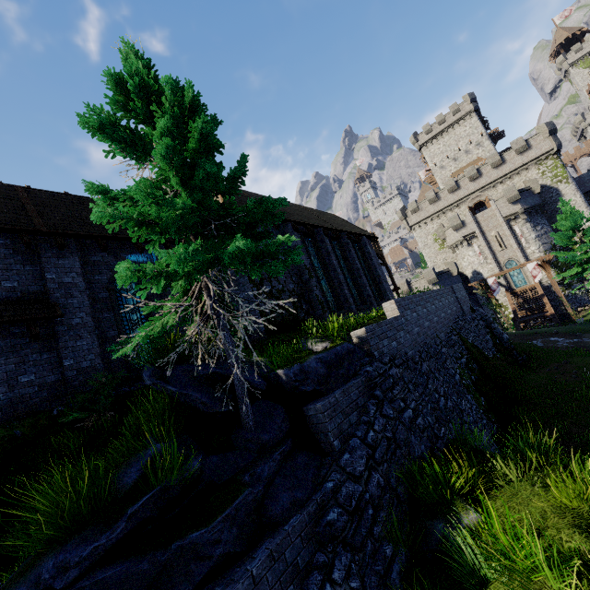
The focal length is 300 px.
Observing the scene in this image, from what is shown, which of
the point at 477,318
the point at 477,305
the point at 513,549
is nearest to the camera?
the point at 513,549

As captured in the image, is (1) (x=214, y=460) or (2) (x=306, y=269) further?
(2) (x=306, y=269)

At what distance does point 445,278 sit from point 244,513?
1685 inches

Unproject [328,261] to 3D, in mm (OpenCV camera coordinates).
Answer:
(2017, -2017, 17688)

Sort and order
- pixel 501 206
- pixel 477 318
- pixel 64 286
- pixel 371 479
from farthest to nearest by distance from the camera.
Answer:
pixel 501 206 → pixel 477 318 → pixel 64 286 → pixel 371 479

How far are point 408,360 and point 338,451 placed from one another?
5043 mm

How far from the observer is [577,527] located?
158 inches

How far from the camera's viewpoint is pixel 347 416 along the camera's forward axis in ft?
21.0

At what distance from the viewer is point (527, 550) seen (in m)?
3.89

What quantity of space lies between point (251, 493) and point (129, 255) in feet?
36.2

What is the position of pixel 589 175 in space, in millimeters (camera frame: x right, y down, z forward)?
(41591, -16858, 41656)

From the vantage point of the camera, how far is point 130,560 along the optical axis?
3684 millimetres

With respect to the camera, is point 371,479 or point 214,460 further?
point 371,479

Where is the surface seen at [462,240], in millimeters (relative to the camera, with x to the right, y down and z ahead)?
(23733, -7780, 41844)

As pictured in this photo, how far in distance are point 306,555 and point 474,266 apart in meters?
45.9

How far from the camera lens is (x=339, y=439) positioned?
19.5 feet

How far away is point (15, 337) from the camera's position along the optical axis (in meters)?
8.76

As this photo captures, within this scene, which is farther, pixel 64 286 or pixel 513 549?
pixel 64 286

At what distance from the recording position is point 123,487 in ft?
13.1

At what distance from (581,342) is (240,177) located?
26144 millimetres

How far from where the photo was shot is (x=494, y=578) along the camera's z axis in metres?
3.69

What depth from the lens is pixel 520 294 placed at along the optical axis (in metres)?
38.6

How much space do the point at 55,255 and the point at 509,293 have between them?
142ft
